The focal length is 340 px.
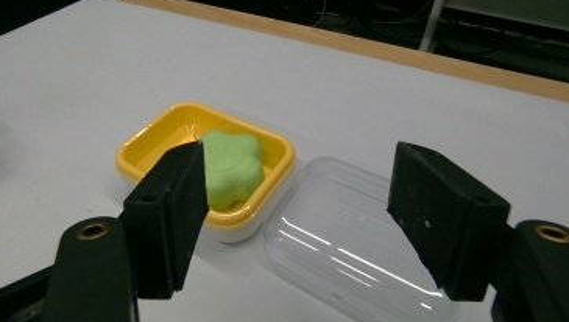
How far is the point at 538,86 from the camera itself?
389 millimetres

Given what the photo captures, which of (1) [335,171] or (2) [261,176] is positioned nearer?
(2) [261,176]

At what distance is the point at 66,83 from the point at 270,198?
12.71 inches

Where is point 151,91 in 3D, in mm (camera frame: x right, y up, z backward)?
(-153, 81, -382)

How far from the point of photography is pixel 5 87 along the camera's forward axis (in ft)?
1.300

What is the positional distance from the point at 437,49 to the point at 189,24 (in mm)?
1500

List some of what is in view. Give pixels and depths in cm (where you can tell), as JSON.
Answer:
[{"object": "clear lid", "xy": [360, 240]}, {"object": "yellow box", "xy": [175, 133], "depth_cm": 30.6}]

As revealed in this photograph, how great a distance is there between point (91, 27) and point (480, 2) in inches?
56.64

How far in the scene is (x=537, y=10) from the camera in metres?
1.306

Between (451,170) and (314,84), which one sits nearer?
(451,170)

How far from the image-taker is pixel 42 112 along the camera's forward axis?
359 mm

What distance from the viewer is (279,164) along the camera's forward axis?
9.90 inches

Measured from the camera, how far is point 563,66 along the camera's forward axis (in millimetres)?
1557

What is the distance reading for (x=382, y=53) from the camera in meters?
0.446

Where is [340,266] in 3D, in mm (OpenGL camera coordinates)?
(38, -72, -233)

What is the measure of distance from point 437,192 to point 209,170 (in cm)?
17.9

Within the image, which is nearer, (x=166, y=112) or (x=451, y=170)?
(x=451, y=170)

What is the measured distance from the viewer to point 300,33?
0.494 metres
